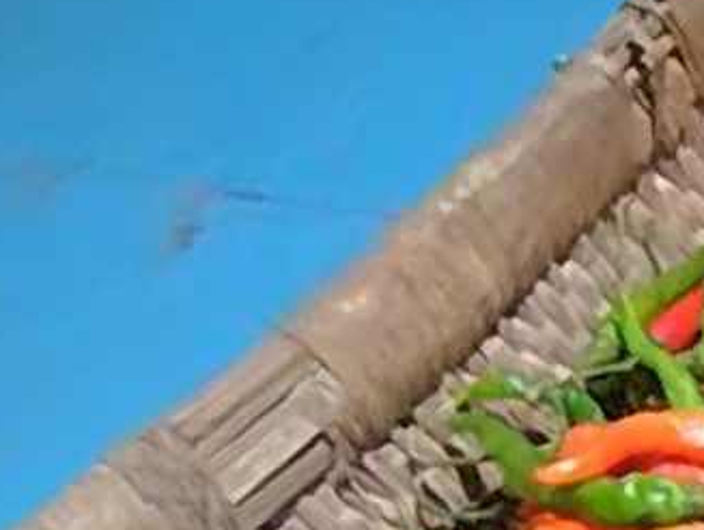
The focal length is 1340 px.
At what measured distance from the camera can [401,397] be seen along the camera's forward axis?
379 mm

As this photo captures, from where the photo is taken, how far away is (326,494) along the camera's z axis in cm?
37.4

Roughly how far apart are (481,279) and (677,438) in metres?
0.092

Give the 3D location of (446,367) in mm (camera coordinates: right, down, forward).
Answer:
(27, 30, 390)

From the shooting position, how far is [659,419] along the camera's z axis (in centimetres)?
31.9

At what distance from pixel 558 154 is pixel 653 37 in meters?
0.054

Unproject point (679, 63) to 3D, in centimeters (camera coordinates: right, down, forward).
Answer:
(10.6, -6.6, 43.4)

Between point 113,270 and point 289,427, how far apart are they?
785 millimetres

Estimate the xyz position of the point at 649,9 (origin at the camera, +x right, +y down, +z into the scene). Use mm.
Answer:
(95, -82, 430)

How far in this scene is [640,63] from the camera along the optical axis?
424mm

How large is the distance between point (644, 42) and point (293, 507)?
184mm

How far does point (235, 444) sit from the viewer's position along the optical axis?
354mm

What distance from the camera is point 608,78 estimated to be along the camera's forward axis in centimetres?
41.5

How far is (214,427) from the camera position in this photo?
0.355m

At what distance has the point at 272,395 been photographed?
1.181 feet

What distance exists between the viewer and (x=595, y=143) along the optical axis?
0.416 m
